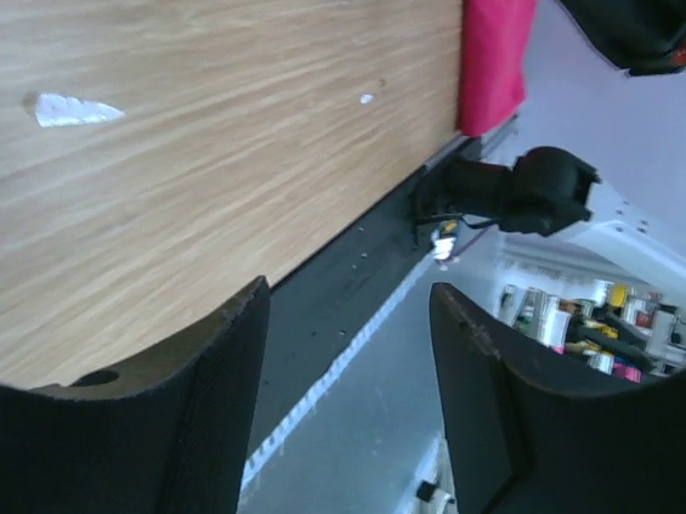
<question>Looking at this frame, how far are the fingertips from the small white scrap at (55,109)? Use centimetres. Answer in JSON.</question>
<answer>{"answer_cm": 13.4}</answer>
